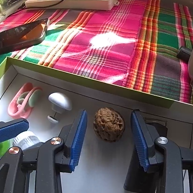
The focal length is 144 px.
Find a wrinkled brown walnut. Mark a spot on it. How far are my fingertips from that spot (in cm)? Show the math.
Where the fingertips would meet: at (108, 116), depth ≈ 12.9 cm
Wrinkled brown walnut: at (109, 127), depth ≈ 10.9 cm
Ahead = object depth − fingertip depth = 10.9 − 12.9 = -2.0 cm
Right of the fingertips ≈ 0.0 cm
Down from the fingertips ≈ 0.3 cm
Straight-line distance = √(ahead² + right² + down²) = √((-2.0)² + 0.0² + 0.3²) = 2.0 cm
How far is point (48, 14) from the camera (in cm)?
29.7
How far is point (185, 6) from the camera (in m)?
0.30
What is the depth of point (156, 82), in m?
0.17
